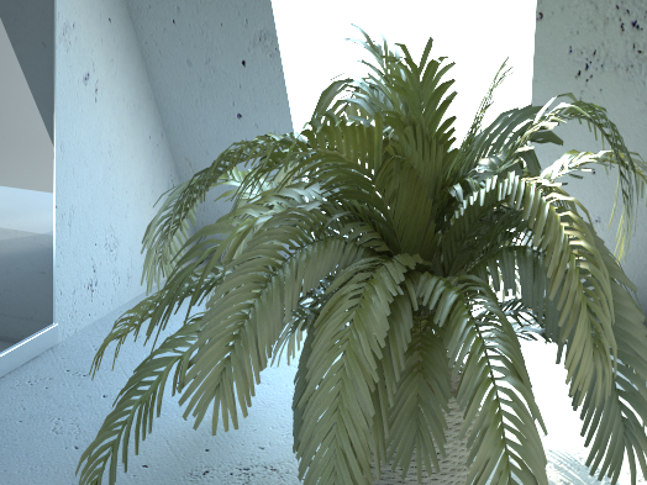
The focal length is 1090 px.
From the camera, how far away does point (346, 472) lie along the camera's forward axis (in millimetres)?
1572

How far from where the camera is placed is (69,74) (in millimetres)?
2709

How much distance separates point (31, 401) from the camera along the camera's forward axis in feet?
8.02

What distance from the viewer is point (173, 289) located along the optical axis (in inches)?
71.0

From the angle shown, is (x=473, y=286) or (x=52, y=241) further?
(x=52, y=241)

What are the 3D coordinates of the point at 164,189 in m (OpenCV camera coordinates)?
(-0.49, -0.16, 3.37)

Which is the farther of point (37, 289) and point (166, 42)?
point (166, 42)

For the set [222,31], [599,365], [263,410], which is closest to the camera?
[599,365]

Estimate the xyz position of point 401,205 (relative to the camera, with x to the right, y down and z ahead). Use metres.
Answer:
(0.13, -0.06, 1.86)

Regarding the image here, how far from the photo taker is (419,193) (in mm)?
1835

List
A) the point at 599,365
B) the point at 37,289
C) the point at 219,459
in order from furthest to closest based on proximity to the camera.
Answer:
the point at 37,289 > the point at 219,459 > the point at 599,365

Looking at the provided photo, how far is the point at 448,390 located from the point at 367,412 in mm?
212

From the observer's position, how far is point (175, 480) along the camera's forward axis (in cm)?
212

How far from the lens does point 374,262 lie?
185 centimetres

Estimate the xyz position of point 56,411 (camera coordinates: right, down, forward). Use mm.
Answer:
(-596, 377, 2403)

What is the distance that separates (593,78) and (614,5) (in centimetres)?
22

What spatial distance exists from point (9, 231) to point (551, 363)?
1.46 meters

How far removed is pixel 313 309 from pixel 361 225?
165 millimetres

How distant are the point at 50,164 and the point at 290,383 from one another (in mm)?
799

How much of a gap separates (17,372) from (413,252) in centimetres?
117

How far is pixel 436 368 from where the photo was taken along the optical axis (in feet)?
5.76

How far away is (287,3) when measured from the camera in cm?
294

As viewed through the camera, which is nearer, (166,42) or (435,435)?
(435,435)
